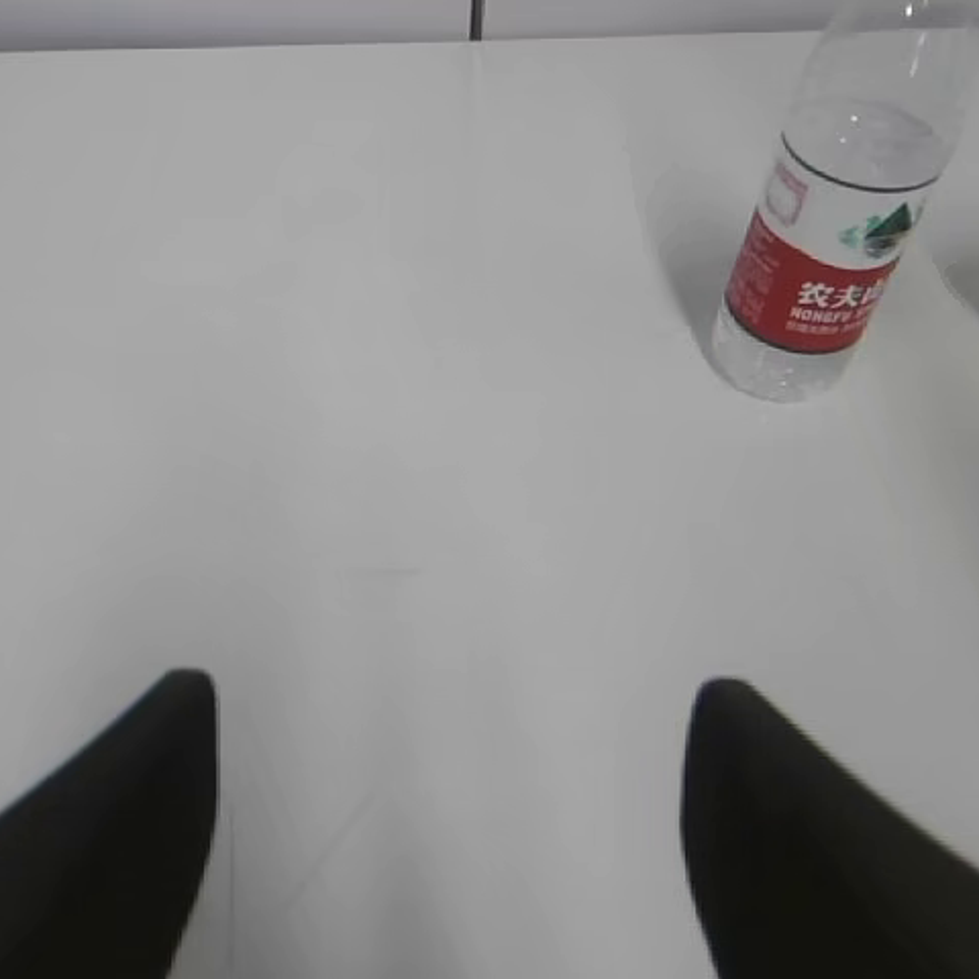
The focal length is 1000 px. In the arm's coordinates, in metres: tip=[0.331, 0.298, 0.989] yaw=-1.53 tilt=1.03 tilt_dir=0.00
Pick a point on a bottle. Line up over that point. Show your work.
Bottle: at (831, 227)
Going straight down, the gripper lands: below the picture
Offset right in the picture ≈ 0.157 m
Offset up in the picture ≈ 0.276 m
Picture right, in the arm's axes = (cos(yaw), sin(yaw)) = (cos(-1.53), sin(-1.53)) = (0.041, -0.999)
Picture up, in the arm's axes = (-sin(yaw), cos(yaw)) = (0.999, 0.041)
Move = offset right × picture right + offset up × picture up = 0.157 × (0.041, -0.999) + 0.276 × (0.999, 0.041) = (0.282, -0.146) m
New position = tip + move = (0.331, 0.298) + (0.282, -0.146) = (0.613, 0.152) m
Distance to move = √(0.282² + (-0.146)²) = 0.318 m
Lined up before the move (within 0.02 m)? 0.318 ≥ 0.02, so no
